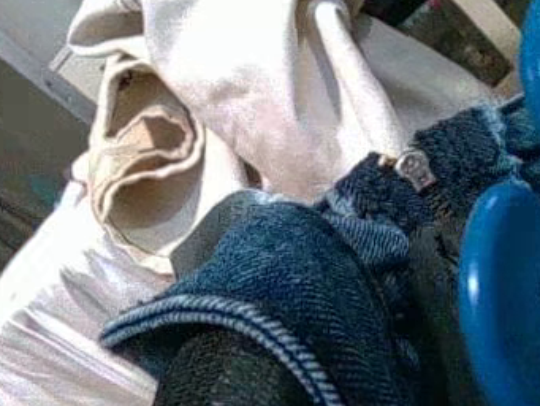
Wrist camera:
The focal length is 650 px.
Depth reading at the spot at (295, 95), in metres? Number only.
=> 0.26
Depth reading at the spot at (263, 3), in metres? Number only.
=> 0.26
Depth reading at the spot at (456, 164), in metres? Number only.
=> 0.12
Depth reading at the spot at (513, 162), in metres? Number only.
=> 0.12
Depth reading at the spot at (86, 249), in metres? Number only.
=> 0.46
